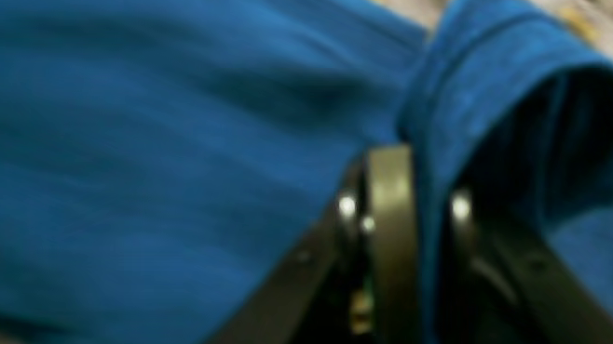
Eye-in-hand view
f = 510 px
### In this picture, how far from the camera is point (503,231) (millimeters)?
Approx. 85 mm

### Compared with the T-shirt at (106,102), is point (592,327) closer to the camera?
Yep

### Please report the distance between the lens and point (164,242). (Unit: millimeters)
Approx. 198 mm

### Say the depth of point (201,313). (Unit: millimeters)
Approx. 189 mm

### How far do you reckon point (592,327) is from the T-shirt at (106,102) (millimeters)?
Approx. 185 mm

